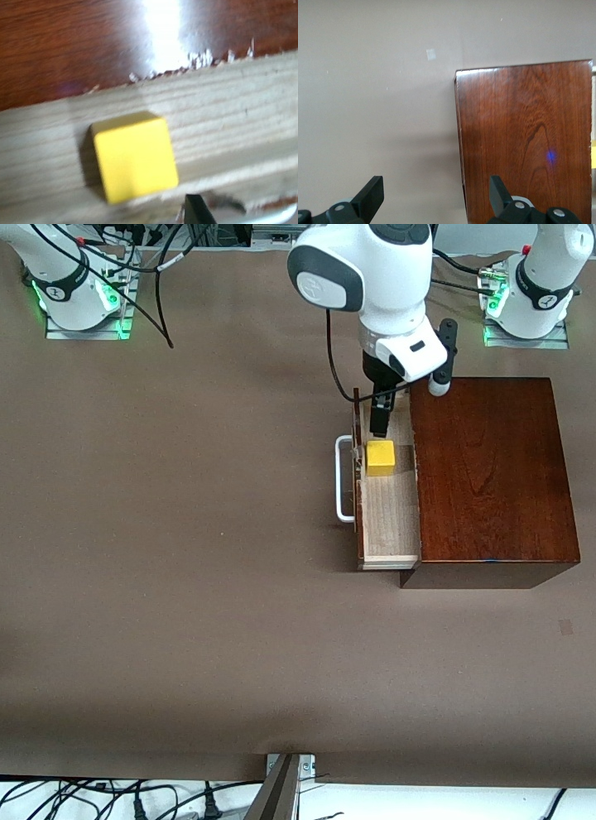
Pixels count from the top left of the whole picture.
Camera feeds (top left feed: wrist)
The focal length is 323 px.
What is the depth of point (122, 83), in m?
0.175
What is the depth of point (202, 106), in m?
0.268
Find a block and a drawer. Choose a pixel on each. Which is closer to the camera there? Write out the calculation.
Block: at (132, 156), depth ≈ 21.7 cm
Drawer: at (246, 107), depth ≈ 27.2 cm
Compare the depths: 21.7 < 27.2
Closer to the camera: block
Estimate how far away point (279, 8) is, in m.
0.182
